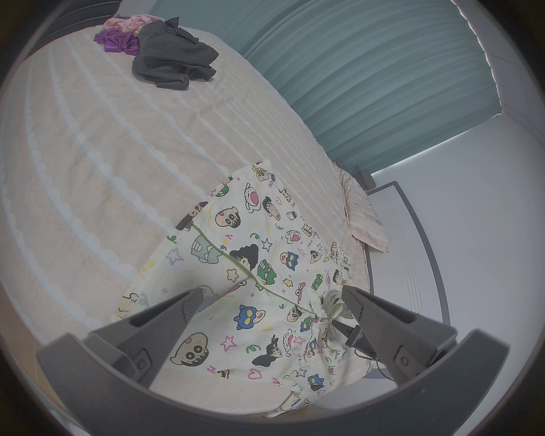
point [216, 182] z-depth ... 25.4 centimeters
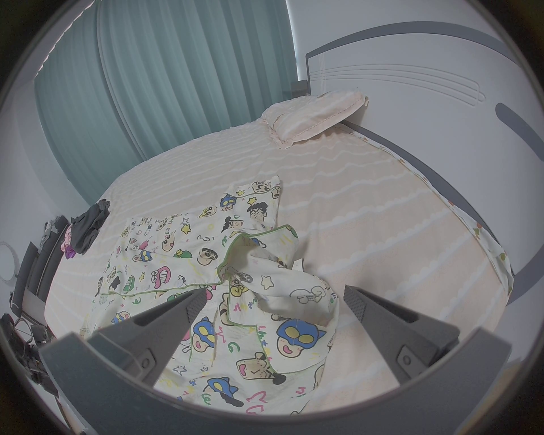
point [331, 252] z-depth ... 22.5 centimeters
